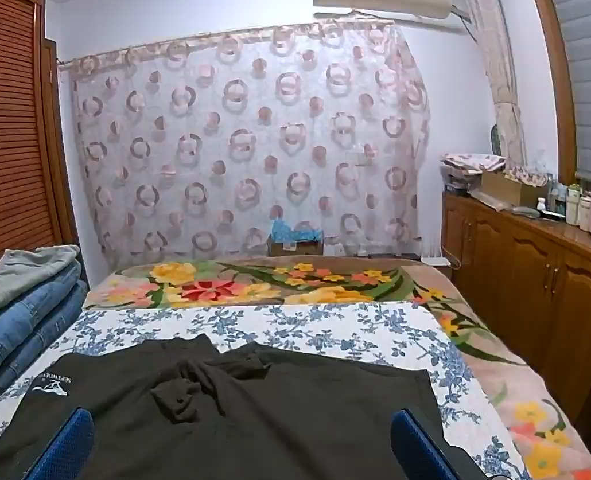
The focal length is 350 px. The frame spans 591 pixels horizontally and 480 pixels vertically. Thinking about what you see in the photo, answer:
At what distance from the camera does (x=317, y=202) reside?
2165 millimetres

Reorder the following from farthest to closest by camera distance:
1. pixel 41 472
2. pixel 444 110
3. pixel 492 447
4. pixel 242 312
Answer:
1. pixel 444 110
2. pixel 242 312
3. pixel 492 447
4. pixel 41 472

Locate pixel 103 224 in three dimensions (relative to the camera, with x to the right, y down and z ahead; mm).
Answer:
(-1266, -147, 2150)

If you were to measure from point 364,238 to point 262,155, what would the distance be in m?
0.79

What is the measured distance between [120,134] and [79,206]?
573mm

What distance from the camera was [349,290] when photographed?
122.2cm

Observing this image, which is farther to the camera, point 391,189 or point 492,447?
point 391,189

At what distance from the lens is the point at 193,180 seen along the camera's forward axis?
211.2cm

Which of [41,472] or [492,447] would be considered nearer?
[41,472]

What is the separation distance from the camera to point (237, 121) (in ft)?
6.72

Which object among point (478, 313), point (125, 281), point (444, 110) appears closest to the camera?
point (125, 281)

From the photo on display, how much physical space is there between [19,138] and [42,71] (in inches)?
13.62

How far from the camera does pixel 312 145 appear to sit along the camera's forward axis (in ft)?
6.87

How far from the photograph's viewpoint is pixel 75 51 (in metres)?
1.86

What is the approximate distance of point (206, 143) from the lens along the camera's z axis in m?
2.07

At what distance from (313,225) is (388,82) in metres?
1.03

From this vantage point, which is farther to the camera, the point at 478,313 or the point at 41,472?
the point at 478,313

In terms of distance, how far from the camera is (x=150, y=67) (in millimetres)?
1927

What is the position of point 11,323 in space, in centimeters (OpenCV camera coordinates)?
(-34.2, 8.6, 32.3)

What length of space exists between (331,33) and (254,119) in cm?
74.5

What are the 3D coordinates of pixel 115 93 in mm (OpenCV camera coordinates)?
(-1090, -999, 1944)

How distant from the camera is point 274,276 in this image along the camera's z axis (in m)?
1.37

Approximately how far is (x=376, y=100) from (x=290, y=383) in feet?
6.68
